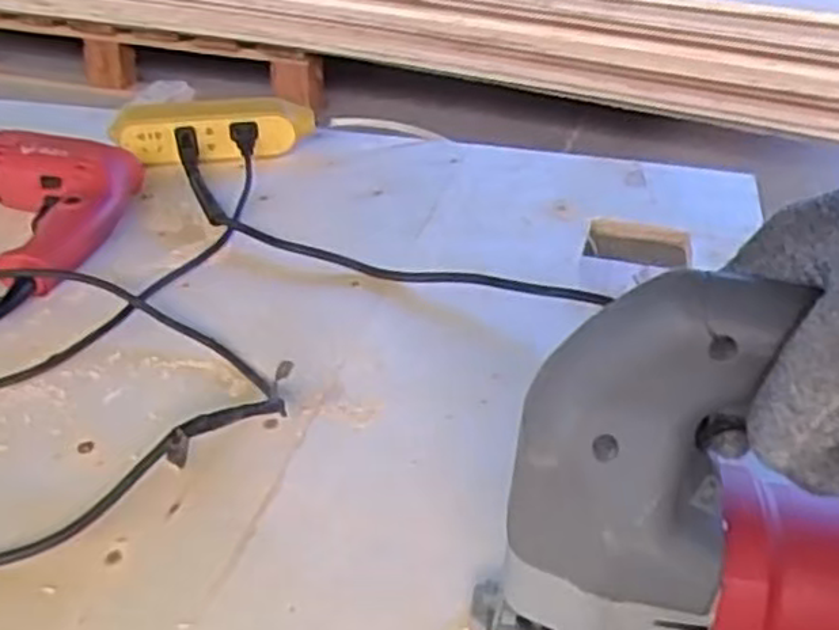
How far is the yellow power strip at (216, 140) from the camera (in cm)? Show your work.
Edge pixels: (109, 137), (315, 124)
Physical size: about 20.9 cm
Size in pixels = sqrt((315 - 109)^2 + (137 - 124)^2) = 206 px
Focal length: about 900 px
Depth = focal length * physical size / size in pixels = 900 * 20.9 / 206 = 91.3 cm
